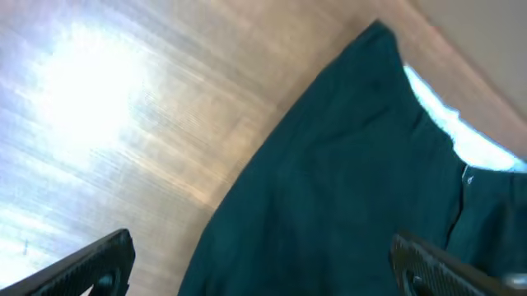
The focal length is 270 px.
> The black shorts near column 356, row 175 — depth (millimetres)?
337
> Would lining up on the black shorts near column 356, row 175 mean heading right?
Yes
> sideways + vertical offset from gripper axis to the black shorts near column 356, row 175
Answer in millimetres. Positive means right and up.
[117, -107]
